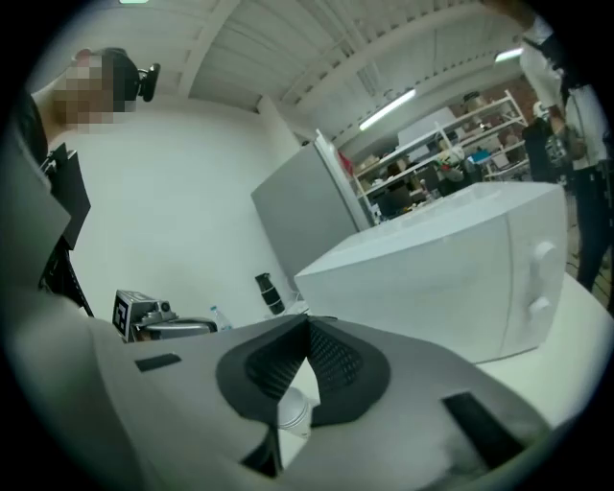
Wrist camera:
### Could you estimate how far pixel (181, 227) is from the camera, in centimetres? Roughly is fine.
63 cm.

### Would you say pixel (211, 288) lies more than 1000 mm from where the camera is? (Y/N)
N.

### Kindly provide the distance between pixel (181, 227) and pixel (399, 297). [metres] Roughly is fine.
0.95 m.

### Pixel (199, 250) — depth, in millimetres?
669 mm.

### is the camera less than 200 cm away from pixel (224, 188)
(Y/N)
Y.

